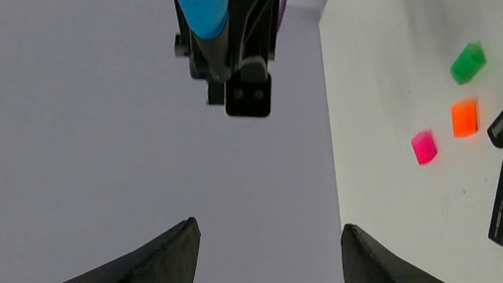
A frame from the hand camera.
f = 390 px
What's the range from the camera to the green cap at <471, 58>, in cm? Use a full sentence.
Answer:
The camera is separated from the green cap at <471, 58> by 36 cm.
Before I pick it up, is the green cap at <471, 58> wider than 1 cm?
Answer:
yes
